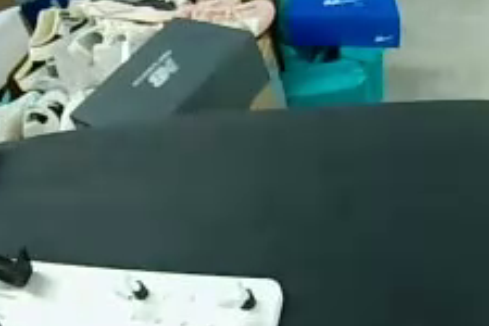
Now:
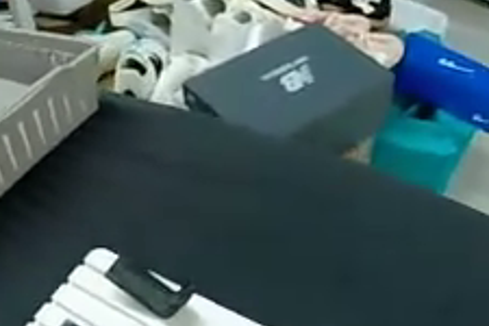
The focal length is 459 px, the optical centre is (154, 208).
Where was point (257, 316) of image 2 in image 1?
[91, 263]
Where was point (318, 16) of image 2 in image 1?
[187, 11]
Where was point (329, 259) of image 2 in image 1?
[147, 200]
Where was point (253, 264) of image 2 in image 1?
[88, 226]
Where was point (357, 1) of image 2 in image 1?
out of view
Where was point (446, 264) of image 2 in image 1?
[256, 163]
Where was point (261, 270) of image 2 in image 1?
[94, 228]
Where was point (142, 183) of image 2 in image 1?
[11, 201]
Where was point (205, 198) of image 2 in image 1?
[54, 193]
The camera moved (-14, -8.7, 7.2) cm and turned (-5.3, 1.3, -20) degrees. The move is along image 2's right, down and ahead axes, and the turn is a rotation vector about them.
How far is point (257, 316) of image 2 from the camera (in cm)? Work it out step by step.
In image 1: (91, 263)
Lens distortion: small
Corrected for the turn = (91, 263) rotated by (5.3, -1.3, 20) degrees = (73, 195)
Shift in x = 73 − 257 = -184 px
Pixels from centre = 73 − 154 = -81 px
Depth = (focal length × move right − pixels from centre × move ahead) / shift = (459 × (-14) − (-81) × 7.2) / (-184) = (-6426 − (-583.2)) / (-184) = -5842.8 / (-184) = 31.8 cm
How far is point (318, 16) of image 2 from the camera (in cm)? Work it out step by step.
In image 1: (187, 11)
Lens distortion: too large to triangulate
Depth by eye ≈ 94.4 cm
